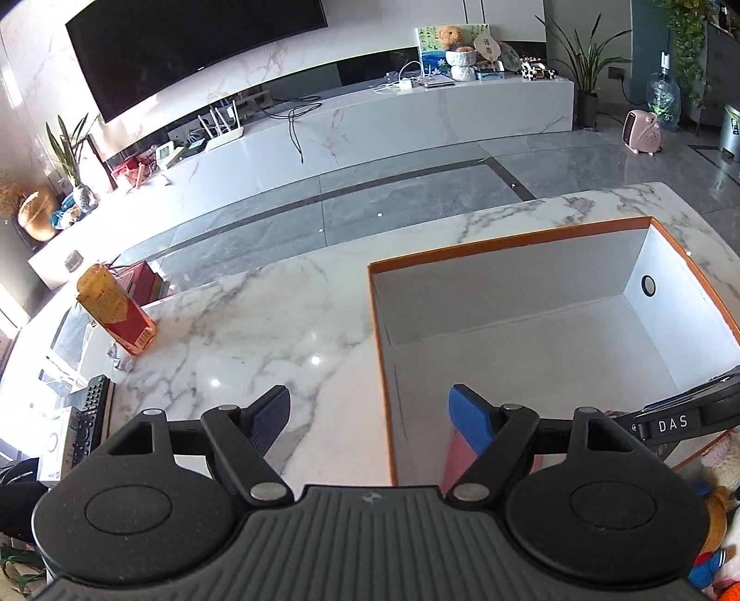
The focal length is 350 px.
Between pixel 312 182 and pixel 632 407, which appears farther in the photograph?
pixel 312 182

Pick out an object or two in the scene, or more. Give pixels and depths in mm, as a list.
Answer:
- black remote (88,416): 342 mm

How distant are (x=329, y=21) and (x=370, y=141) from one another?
2.157ft

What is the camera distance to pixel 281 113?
1434 millimetres

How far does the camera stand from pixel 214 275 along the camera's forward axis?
4.021 feet

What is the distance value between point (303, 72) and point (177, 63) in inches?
25.14

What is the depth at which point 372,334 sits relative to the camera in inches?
14.92

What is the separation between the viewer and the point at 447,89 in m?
1.32

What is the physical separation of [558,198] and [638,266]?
0.23 metres

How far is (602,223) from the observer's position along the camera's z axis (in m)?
0.26

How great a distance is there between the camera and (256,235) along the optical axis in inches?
52.38

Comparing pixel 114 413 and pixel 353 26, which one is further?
pixel 353 26

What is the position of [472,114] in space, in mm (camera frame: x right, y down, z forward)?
(489, -931, 1419)

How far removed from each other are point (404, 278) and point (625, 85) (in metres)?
2.56

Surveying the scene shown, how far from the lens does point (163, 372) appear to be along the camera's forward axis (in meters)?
0.40

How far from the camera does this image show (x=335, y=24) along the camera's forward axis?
3.954 ft

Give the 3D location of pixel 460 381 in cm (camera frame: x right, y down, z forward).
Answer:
(8.5, 6.9, 31.7)

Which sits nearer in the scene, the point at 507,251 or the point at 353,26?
the point at 507,251
